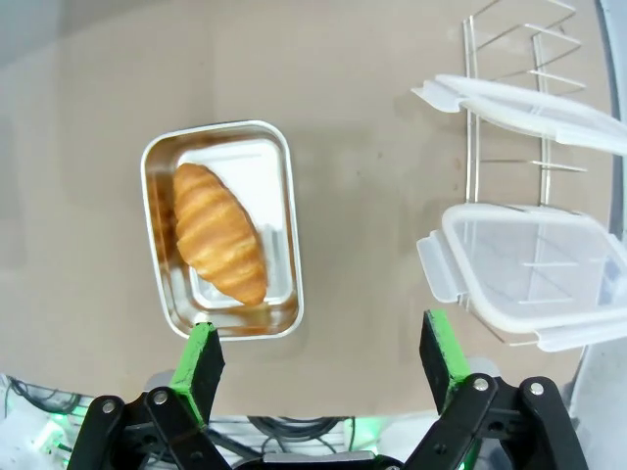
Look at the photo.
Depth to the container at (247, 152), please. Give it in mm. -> about 319 millimeters
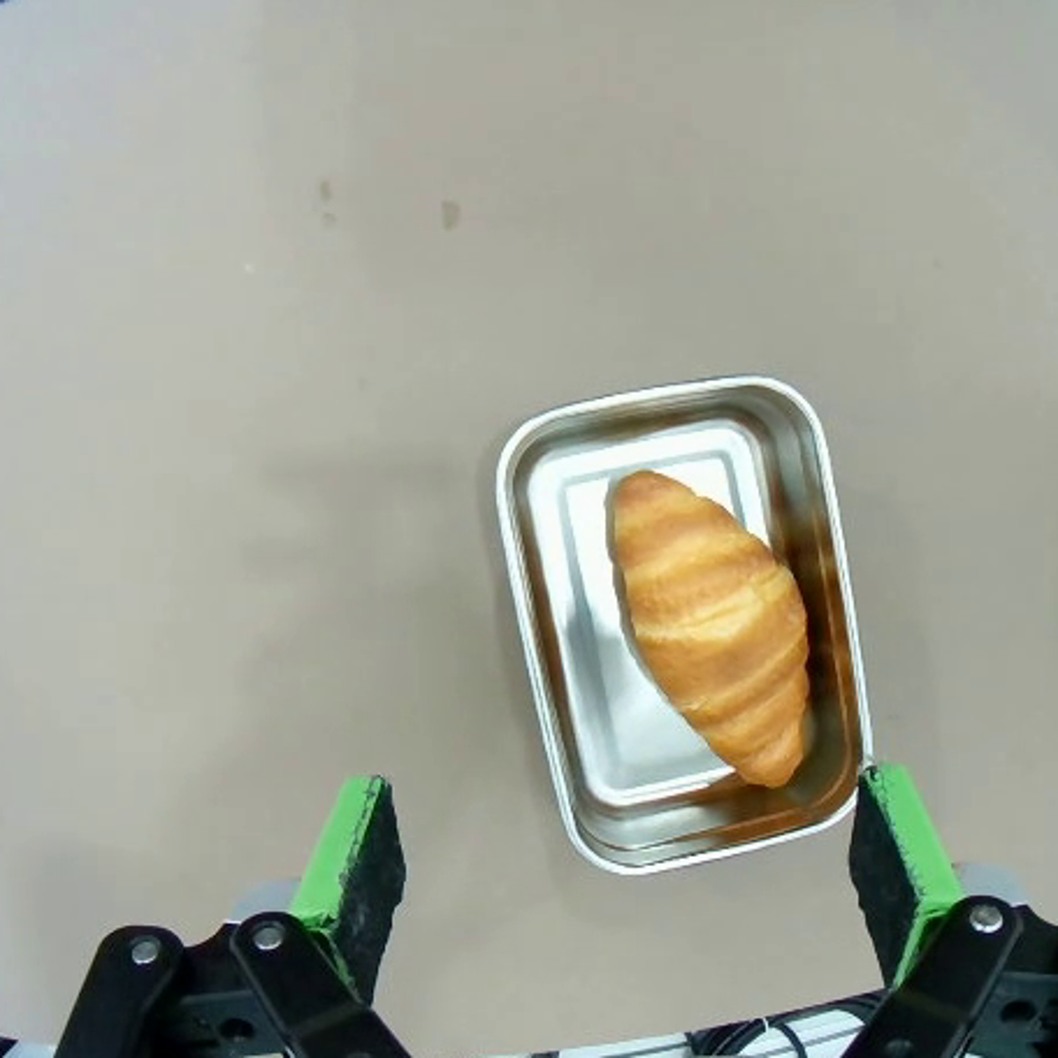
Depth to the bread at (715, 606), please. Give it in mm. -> about 320 millimeters
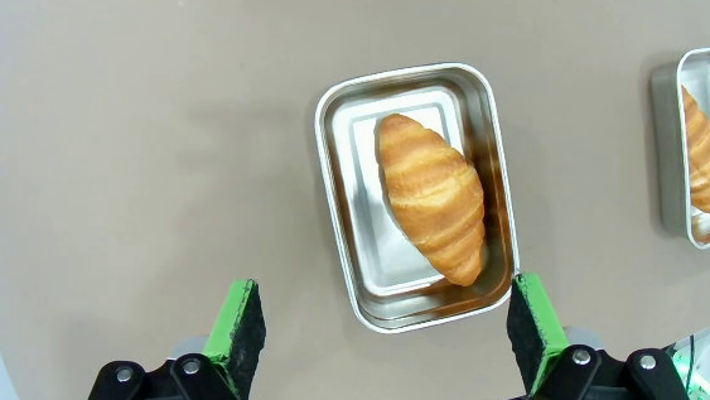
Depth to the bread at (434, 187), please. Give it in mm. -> about 321 millimeters
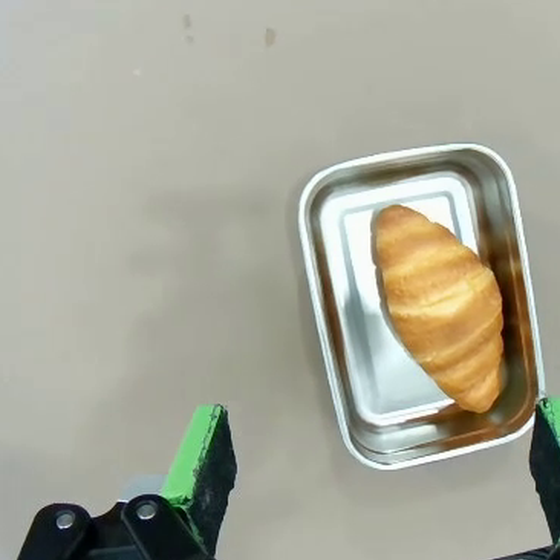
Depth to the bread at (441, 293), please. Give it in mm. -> about 322 millimeters
